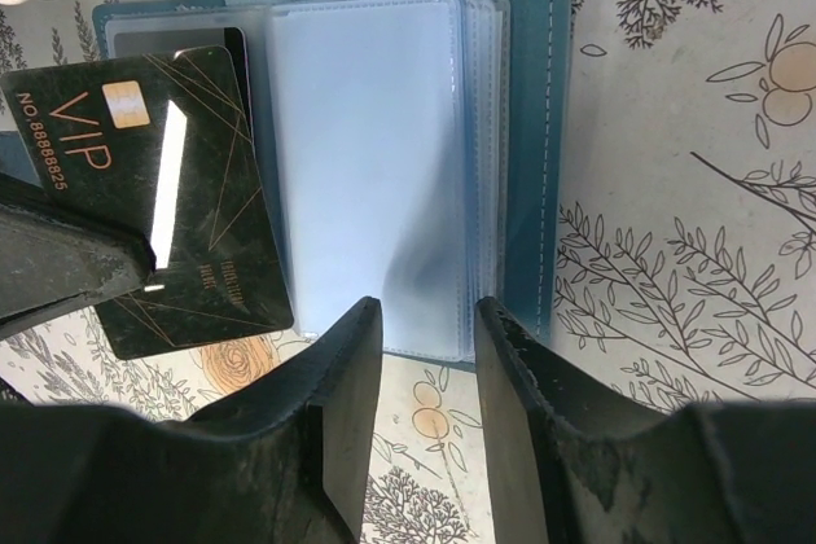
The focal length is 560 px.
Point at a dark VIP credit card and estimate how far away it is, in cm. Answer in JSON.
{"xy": [132, 123], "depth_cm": 14.1}
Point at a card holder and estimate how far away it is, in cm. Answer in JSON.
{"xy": [369, 141], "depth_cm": 14.6}
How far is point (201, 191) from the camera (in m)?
0.15
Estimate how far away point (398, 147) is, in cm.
14.3
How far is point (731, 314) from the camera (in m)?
0.13
